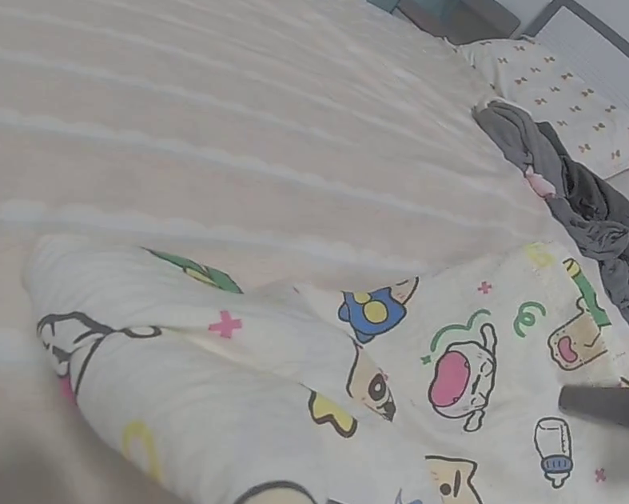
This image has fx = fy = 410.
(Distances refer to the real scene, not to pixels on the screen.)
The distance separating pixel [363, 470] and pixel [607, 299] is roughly 709 millimetres.
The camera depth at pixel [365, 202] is 362 millimetres.
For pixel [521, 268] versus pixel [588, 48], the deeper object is pixel [588, 48].
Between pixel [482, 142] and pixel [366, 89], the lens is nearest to pixel [366, 89].
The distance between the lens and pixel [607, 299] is 616 millimetres.
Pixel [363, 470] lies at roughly 102 millimetres from the camera.
